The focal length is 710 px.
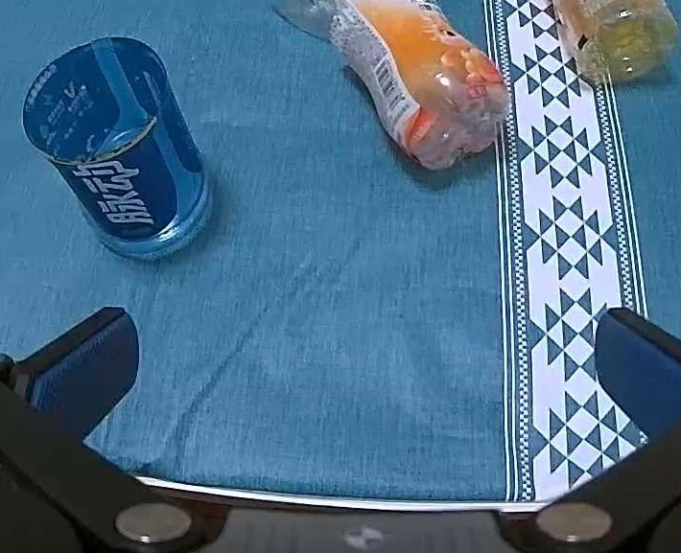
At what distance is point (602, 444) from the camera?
294 millimetres

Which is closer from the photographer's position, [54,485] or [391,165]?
[54,485]

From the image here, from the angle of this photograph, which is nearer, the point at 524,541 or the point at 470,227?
the point at 524,541

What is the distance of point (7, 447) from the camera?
0.072 m

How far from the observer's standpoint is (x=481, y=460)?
0.295 m

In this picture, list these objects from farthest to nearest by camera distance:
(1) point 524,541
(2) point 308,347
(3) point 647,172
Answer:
(3) point 647,172
(2) point 308,347
(1) point 524,541

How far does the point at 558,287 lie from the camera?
0.325 meters

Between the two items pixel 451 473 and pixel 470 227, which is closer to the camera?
pixel 451 473

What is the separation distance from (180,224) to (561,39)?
237 mm

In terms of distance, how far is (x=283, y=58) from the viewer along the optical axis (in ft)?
1.250

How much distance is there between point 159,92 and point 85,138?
0.055m

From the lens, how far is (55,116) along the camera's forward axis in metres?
0.292

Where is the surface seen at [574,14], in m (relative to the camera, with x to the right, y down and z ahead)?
(0.124, -0.135, 0.346)

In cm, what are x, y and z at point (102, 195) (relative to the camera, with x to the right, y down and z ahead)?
(-10.0, -3.2, 28.7)

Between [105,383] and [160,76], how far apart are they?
0.195 metres

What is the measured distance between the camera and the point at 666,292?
0.319m

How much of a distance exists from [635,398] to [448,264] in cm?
21.5

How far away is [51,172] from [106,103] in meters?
0.067

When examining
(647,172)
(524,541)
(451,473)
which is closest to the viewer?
(524,541)

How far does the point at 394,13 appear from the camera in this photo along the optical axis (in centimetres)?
32.2

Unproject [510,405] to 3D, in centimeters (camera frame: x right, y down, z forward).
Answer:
(7.3, 5.8, 30.4)

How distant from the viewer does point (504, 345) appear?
1.035 ft

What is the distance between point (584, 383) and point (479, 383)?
4.8 centimetres
